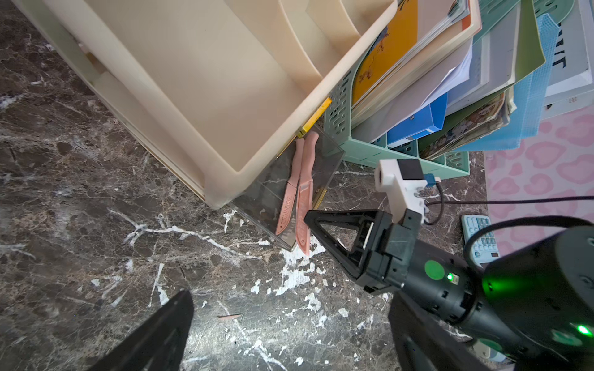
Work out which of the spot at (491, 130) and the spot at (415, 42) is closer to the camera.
The spot at (415, 42) sits closer.

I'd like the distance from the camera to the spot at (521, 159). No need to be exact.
64 centimeters or so.

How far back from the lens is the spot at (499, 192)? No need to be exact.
Estimated at 68 centimeters.

